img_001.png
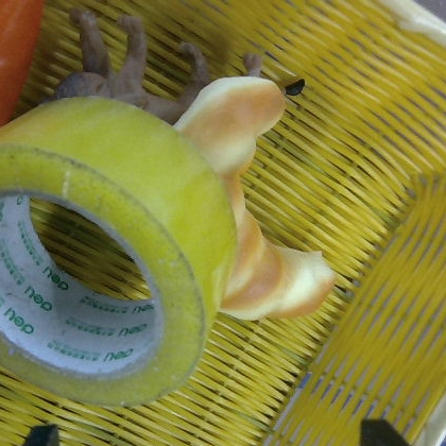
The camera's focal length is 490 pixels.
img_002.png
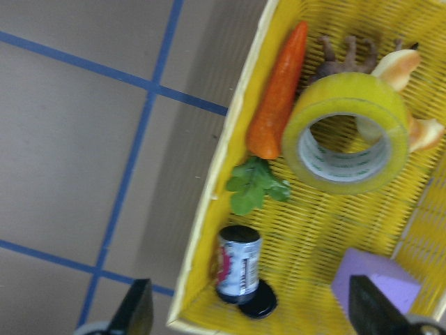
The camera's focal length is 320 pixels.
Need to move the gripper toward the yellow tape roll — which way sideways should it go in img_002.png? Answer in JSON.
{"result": "right"}
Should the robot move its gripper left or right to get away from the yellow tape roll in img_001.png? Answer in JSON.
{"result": "right"}
